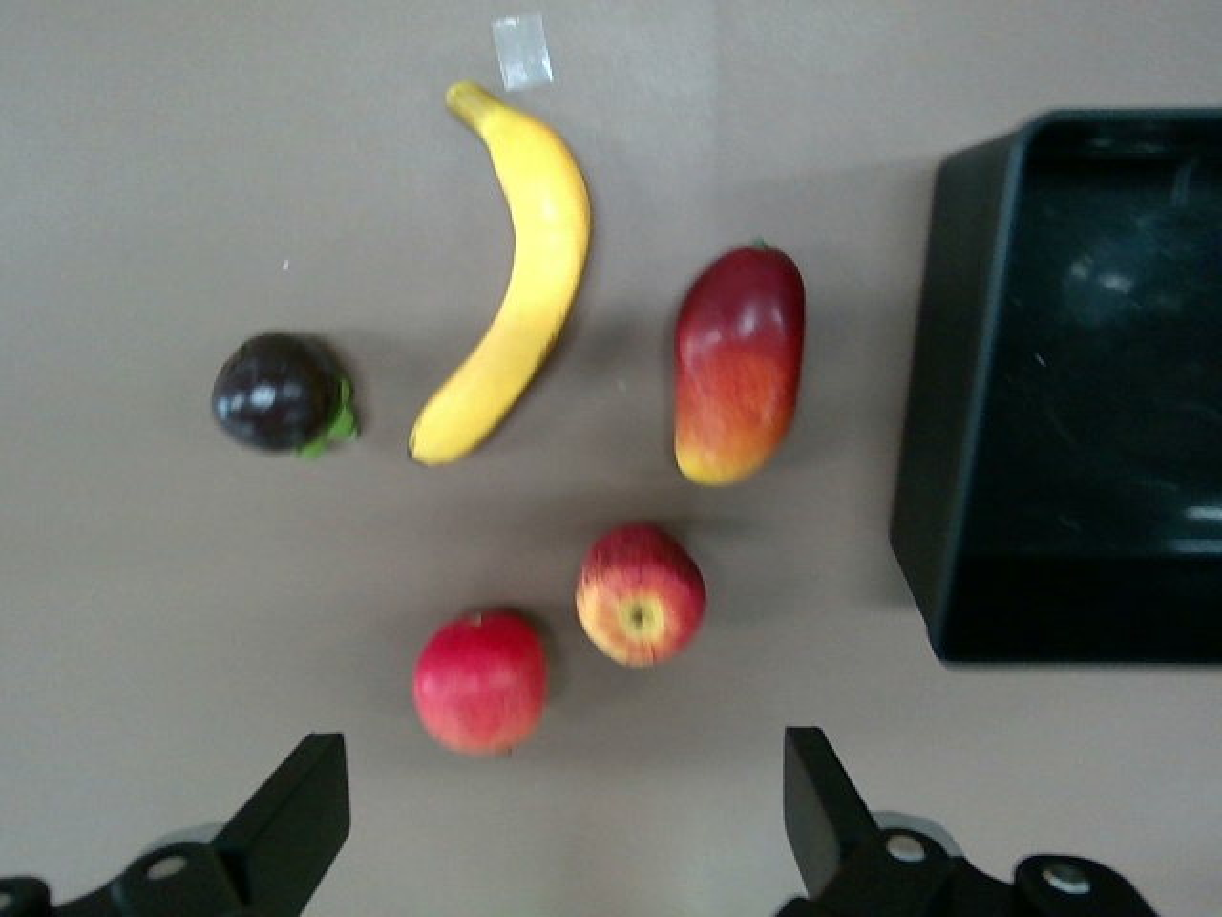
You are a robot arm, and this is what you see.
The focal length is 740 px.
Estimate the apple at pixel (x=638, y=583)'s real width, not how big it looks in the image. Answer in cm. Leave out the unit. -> 7.1
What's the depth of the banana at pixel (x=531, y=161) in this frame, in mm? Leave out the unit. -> 337
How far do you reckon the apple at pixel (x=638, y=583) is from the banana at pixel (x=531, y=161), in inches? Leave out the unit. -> 8.3
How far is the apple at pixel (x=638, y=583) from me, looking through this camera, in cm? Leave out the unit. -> 38.4
